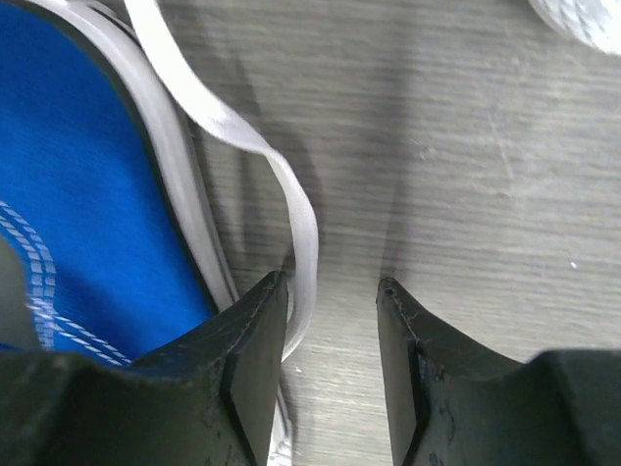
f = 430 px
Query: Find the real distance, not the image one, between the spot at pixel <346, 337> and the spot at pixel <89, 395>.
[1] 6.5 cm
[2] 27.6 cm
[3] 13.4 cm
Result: 3
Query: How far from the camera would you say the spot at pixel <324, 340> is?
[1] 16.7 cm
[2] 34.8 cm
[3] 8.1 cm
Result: 1
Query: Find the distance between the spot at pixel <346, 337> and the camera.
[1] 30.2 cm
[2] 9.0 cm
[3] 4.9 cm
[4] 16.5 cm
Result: 4
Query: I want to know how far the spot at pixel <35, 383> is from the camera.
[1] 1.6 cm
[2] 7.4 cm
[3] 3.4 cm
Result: 3
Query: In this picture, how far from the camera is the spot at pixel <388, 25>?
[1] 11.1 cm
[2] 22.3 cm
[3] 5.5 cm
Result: 1
